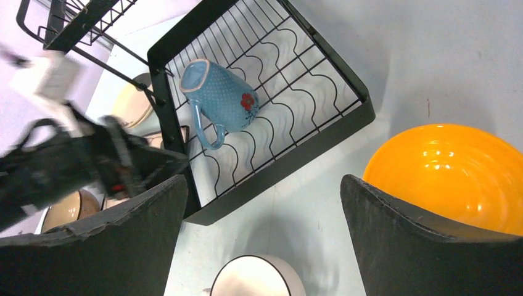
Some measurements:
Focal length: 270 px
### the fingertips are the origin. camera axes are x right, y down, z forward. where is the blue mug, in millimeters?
(-55, -85, 208)

